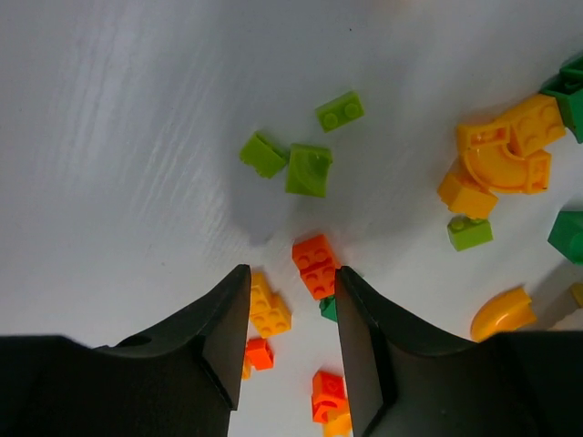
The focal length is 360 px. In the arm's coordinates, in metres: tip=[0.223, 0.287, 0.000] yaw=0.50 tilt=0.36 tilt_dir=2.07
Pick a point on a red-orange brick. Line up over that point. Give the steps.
Red-orange brick: pixel (316, 264)
Going straight down, the gripper lands at: (291, 261)
Offset right in the image ≈ 0.010 m
Offset up in the image ≈ 0.000 m
Image right, in the arm's axes = (cos(yaw), sin(yaw)) = (cos(0.50), sin(0.50)) = (0.878, 0.479)
Image up, in the arm's axes = (-sin(yaw), cos(yaw)) = (-0.479, 0.878)
Move = offset right × image right + offset up × image up = 0.010 × (0.878, 0.479) + 0.000 × (-0.479, 0.878) = (0.009, 0.005) m
Target = tip + move = (0.223, 0.287) + (0.009, 0.005) = (0.232, 0.292) m
Length of the move = √(0.009² + 0.005²) = 0.010 m
Already lined up (within 0.02 m)? 0.010 < 0.02, so yes
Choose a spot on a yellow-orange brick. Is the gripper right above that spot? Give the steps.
Yellow-orange brick: pixel (270, 314)
Going straight down, the gripper lands at: (291, 261)
Offset right in the image ≈ -0.011 m
Offset up in the image ≈ -0.030 m
Image right, in the arm's axes = (cos(yaw), sin(yaw)) = (cos(0.50), sin(0.50)) = (0.878, 0.479)
Image up, in the arm's axes = (-sin(yaw), cos(yaw)) = (-0.479, 0.878)
Move = offset right × image right + offset up × image up = -0.011 × (0.878, 0.479) + (-0.030) × (-0.479, 0.878) = (0.005, -0.032) m
Target = tip + move = (0.223, 0.287) + (0.005, -0.032) = (0.228, 0.255) m
Length of the move = √(0.005² + (-0.032)²) = 0.032 m
Lined up (within 0.02 m)? 0.032 ≥ 0.02, so no
